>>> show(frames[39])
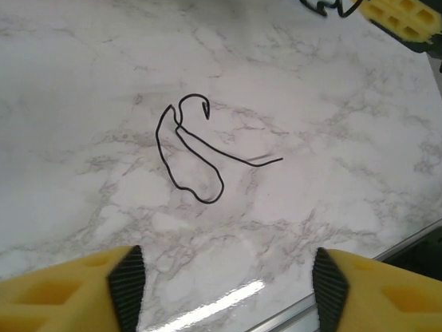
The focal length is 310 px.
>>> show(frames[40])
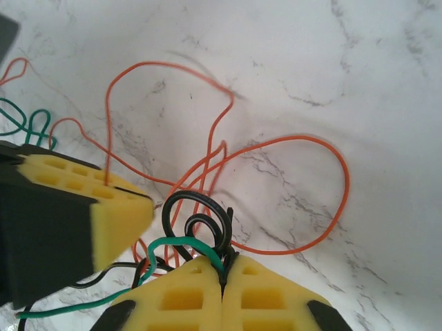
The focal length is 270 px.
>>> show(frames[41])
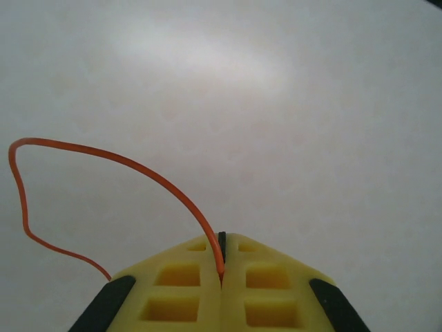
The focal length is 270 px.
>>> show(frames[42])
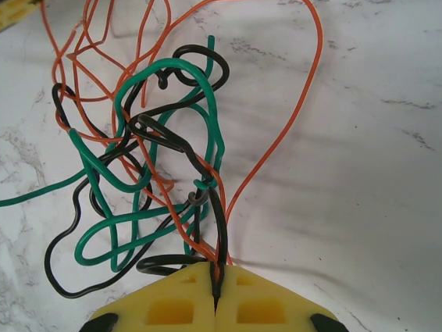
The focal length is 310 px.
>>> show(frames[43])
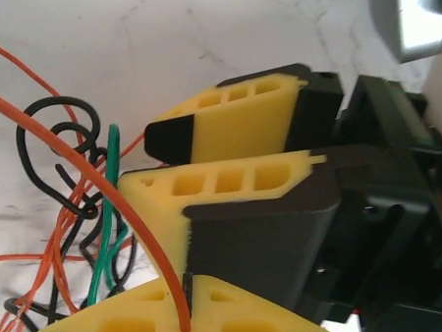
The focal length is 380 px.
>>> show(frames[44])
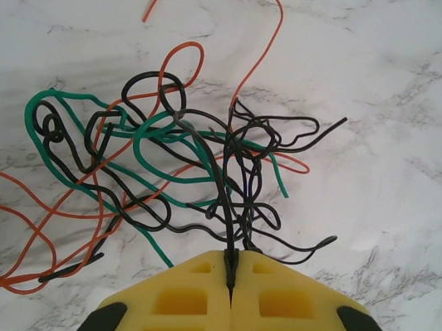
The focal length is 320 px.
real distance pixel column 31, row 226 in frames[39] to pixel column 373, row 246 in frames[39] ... 440 mm
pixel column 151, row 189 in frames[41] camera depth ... 358 mm
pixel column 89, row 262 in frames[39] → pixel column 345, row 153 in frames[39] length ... 453 mm
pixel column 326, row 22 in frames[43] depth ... 257 mm
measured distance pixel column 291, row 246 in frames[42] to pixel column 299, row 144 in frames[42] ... 43 mm
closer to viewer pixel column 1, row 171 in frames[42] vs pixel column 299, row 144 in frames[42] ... Pixel column 299, row 144 in frames[42]
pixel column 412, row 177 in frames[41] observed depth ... 489 mm
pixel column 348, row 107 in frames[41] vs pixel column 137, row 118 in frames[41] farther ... Pixel column 348, row 107 in frames[41]
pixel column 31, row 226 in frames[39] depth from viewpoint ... 269 mm
